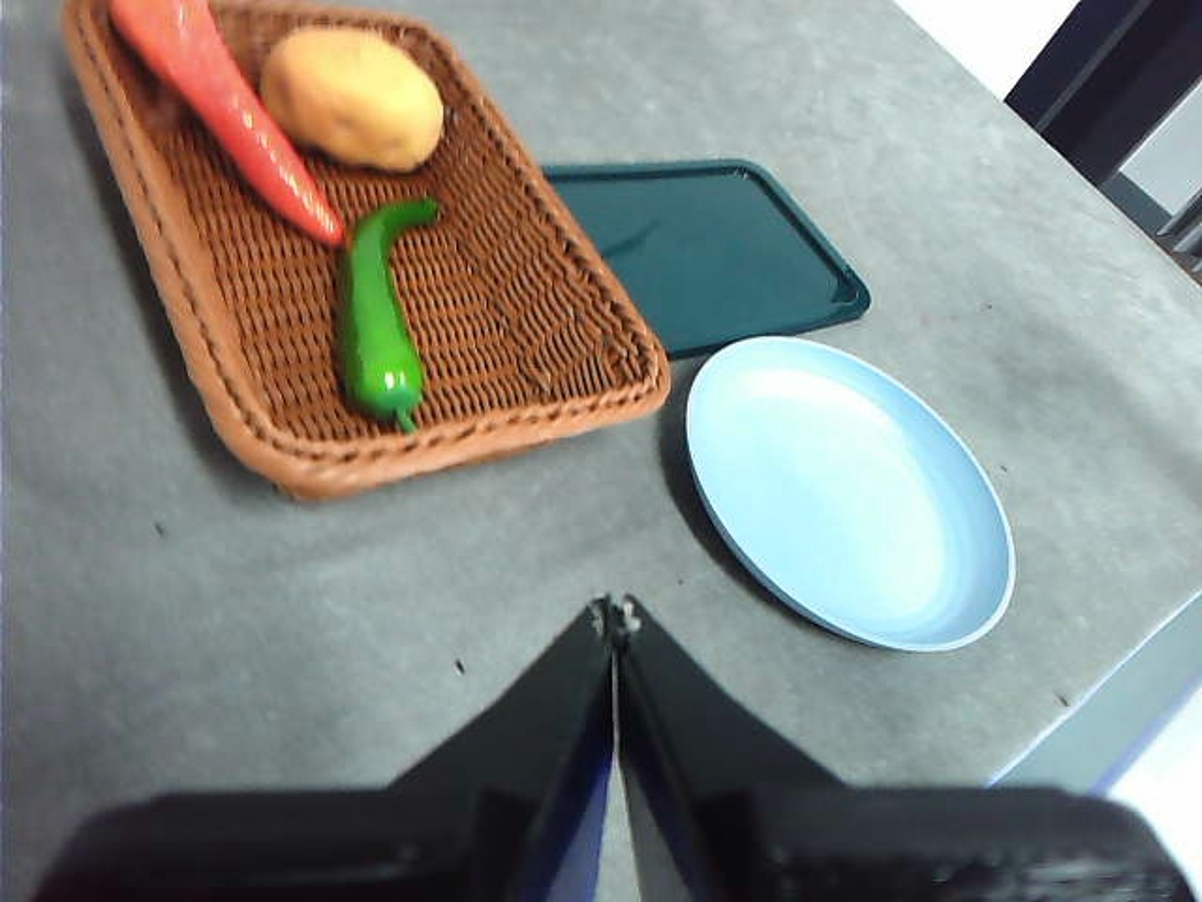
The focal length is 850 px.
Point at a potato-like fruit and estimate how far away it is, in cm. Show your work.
Position in the image: (352, 98)
Edges: (262, 82), (443, 110)
Apparent size = √((443 - 262)² + (110 - 82)²) = 183 px
Actual size ≈ 8.9 cm
Distance = focal length · actual size / apparent size = 850 · 8.9 / 183 = 41.3 cm
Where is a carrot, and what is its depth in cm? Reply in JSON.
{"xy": [224, 106], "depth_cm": 39.1}
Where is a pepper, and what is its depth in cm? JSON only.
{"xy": [380, 314], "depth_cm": 37.2}
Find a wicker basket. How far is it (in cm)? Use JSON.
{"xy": [564, 404], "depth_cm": 35.1}
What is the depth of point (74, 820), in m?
0.258
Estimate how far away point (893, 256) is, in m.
0.669
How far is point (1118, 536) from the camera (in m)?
0.559
